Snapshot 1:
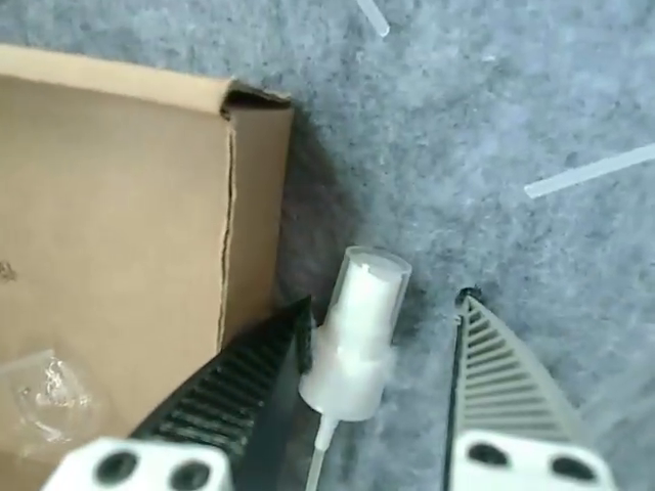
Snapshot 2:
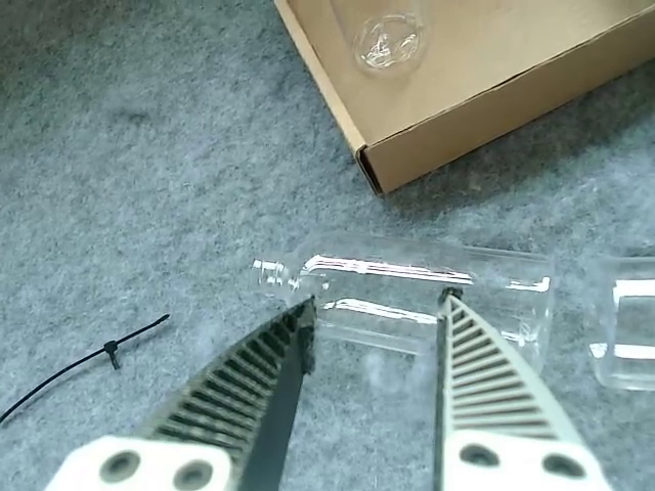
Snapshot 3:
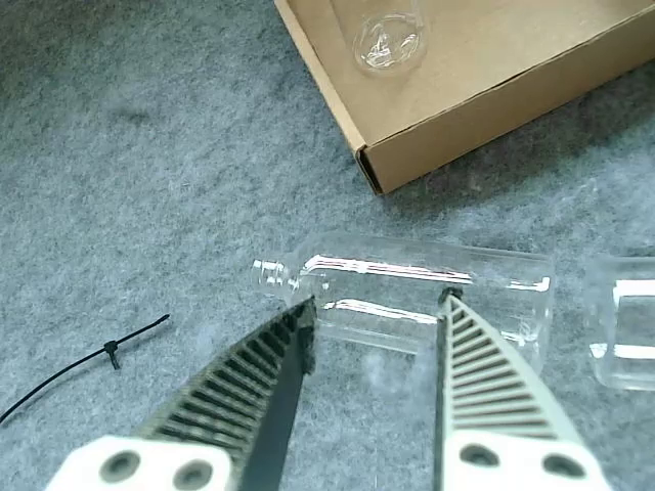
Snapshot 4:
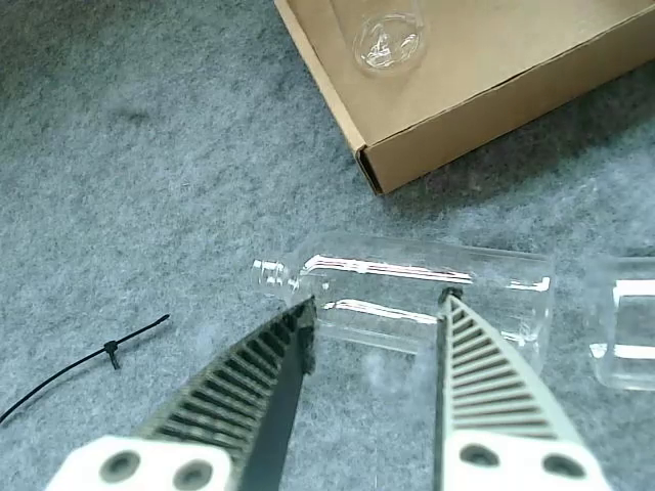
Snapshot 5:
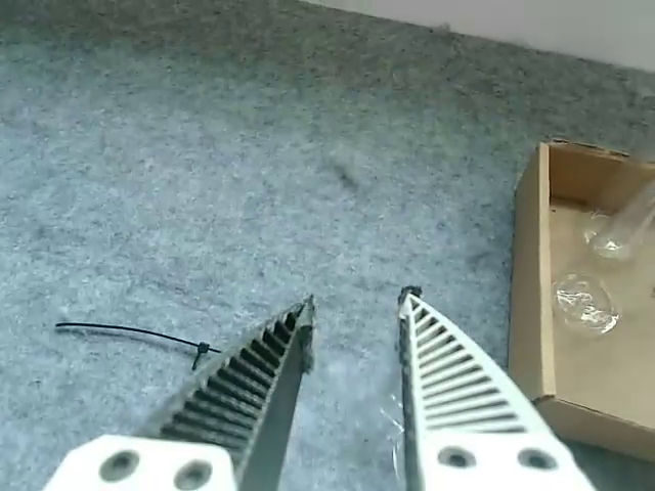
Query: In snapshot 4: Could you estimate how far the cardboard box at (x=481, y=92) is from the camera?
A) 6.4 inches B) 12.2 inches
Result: A)
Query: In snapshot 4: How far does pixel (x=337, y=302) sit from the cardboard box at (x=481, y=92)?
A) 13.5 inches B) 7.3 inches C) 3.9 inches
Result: C)
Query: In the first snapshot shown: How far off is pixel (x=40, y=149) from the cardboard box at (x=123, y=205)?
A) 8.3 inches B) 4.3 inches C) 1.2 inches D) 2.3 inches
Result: C)
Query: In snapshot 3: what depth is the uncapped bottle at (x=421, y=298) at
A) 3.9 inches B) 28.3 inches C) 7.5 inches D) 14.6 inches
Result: C)
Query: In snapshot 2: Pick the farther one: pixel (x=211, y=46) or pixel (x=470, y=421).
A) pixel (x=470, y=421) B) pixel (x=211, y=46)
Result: B)
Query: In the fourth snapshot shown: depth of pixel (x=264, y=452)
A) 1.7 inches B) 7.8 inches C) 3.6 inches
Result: C)
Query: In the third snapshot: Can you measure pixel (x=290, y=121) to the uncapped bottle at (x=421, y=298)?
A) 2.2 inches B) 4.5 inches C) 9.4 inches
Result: B)
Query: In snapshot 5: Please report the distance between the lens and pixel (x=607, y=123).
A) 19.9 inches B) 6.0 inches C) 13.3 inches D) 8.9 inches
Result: C)
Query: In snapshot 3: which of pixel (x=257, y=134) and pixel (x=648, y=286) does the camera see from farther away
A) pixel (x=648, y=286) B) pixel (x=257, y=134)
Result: B)
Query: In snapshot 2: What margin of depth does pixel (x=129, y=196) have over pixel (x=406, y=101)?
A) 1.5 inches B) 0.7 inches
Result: A)
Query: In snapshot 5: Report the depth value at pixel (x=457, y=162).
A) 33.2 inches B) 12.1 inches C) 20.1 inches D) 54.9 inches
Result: B)
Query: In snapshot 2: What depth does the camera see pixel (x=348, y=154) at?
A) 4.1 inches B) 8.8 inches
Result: B)
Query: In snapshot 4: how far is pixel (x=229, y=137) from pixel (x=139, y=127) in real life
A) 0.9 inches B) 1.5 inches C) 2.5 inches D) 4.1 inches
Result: C)
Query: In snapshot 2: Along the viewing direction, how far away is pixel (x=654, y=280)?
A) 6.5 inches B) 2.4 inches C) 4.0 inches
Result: A)
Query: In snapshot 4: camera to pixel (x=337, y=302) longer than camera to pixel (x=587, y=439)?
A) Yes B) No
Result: A)
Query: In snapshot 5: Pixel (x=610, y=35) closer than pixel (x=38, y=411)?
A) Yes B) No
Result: B)
